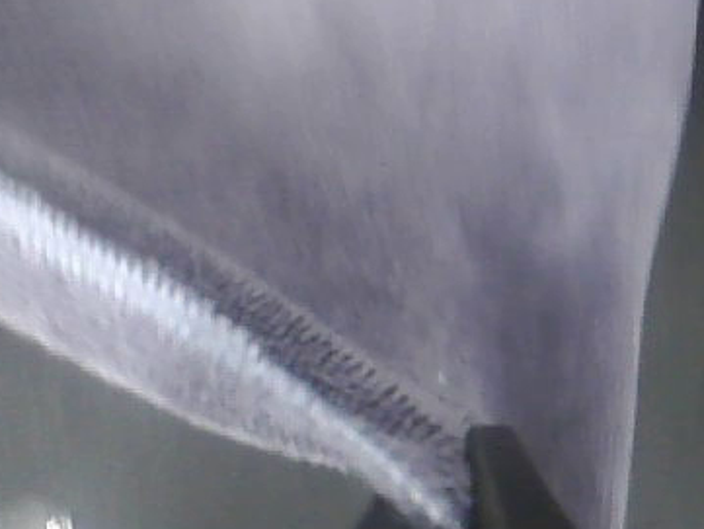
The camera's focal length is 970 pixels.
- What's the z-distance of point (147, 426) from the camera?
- Around 40.1 centimeters.
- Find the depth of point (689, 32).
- 32.8 centimeters from the camera.
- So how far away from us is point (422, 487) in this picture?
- 10.0 centimeters from the camera.
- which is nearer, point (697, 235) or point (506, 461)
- Point (506, 461) is closer.
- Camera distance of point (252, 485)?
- 38.8 centimeters or so.
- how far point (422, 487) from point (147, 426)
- Straight line: 31.6 centimeters.
